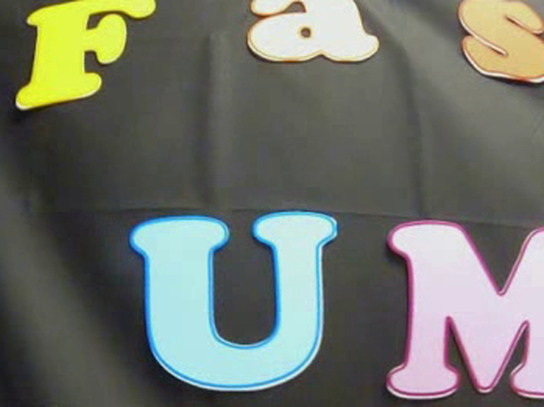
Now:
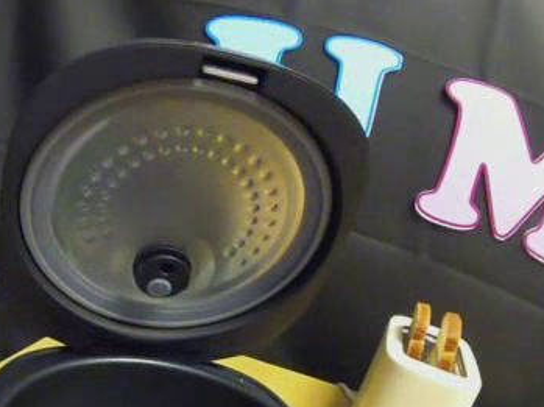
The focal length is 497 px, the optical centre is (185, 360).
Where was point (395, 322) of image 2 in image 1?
out of view
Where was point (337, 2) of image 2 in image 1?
[253, 170]
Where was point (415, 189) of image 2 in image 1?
[384, 369]
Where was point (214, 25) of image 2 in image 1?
[138, 236]
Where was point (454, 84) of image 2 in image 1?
[396, 234]
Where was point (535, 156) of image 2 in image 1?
[500, 286]
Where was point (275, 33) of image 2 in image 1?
[200, 232]
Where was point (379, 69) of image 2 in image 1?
[315, 243]
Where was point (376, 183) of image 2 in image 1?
[342, 377]
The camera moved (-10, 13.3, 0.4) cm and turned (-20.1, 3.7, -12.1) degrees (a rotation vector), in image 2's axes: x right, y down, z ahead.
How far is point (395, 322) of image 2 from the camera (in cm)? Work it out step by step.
Same point in image 1: out of view, so can't triangulate
Depth by eye ≈ 64.8 cm
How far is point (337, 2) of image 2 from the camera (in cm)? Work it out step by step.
Same point in image 1: (253, 170)
Lens distortion: too large to triangulate
Depth by eye ≈ 60.4 cm
